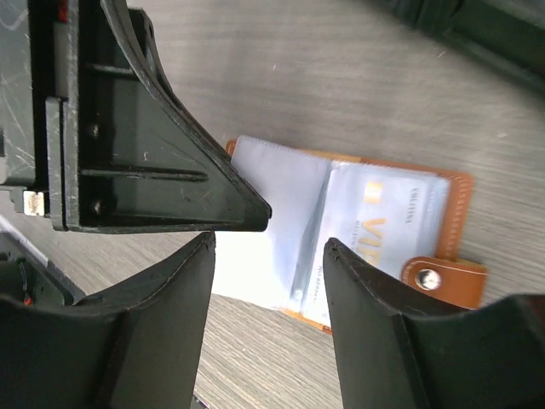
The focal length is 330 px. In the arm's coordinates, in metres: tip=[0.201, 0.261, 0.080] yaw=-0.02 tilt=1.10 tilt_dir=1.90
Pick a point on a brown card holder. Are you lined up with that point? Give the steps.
Brown card holder: pixel (461, 289)
Spot straight below the gripper: (327, 244)
Gap right in the image ≈ 0.072 m
Gap up in the image ≈ -0.020 m
Image right, in the arm's axes = (cos(yaw), sin(yaw)) = (cos(-0.02), sin(-0.02)) = (1.000, -0.020)
Image up, in the arm's axes = (-sin(yaw), cos(yaw)) = (0.020, 1.000)
Move = gap right × image right + gap up × image up = 0.072 × (1.000, -0.020) + (-0.020) × (0.020, 1.000) = (0.072, -0.021) m
New position = tip + move = (0.201, 0.261) + (0.072, -0.021) = (0.273, 0.240) m
Length of the move = √(0.072² + (-0.021)²) = 0.075 m
Lined up (within 0.02 m)? 0.075 ≥ 0.02, so no
